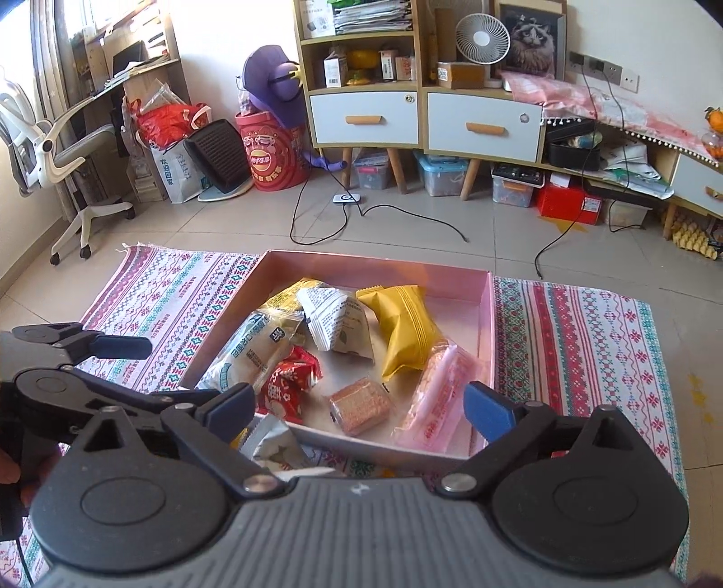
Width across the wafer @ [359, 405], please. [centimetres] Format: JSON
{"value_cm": 4.8}
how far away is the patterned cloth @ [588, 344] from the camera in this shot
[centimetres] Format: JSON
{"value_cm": 29.6}
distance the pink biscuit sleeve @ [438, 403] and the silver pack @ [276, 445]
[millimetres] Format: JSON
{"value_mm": 118}
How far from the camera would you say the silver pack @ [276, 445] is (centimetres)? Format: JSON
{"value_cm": 21.2}
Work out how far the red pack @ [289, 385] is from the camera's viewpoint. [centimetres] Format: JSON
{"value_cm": 26.1}
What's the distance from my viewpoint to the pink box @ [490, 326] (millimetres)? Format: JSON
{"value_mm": 273}
